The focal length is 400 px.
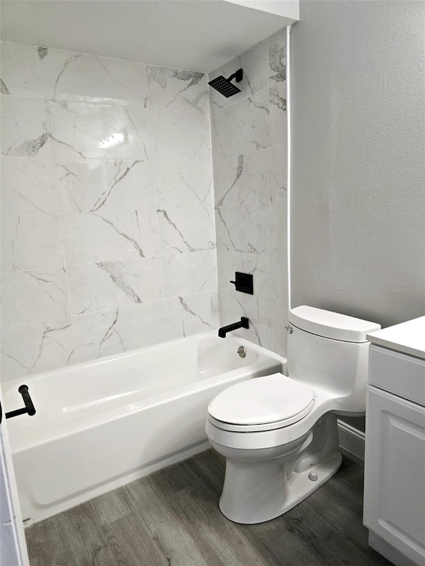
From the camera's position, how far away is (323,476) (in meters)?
1.83

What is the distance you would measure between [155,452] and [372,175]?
1636 millimetres

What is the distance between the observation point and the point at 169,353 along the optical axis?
262cm

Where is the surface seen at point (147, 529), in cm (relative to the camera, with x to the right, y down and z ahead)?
(-27, 101, 162)

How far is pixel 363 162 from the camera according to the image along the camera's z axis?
1744mm

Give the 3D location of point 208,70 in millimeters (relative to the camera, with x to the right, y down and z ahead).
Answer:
(-28, -1377, 2553)

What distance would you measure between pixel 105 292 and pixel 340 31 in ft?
6.05

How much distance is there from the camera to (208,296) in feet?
9.37

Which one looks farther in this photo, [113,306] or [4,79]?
[113,306]

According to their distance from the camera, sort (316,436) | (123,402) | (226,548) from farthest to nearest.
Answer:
(123,402), (316,436), (226,548)

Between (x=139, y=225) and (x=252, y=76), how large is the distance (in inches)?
43.3

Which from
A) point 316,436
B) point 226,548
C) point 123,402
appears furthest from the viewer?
point 123,402

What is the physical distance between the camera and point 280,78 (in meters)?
2.10

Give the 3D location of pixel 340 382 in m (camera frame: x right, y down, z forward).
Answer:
(0.56, 0.43, 1.72)

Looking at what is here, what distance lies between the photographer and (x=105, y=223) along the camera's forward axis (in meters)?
2.39

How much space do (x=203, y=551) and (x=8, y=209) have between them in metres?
1.87

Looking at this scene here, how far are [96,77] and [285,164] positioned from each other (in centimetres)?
119

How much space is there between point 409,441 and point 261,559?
73cm

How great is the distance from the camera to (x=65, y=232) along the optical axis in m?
2.28

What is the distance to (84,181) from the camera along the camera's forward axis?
2.30 m

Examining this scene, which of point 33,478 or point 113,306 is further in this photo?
point 113,306

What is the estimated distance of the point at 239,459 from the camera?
1563 millimetres

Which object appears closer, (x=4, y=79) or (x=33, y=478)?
(x=33, y=478)
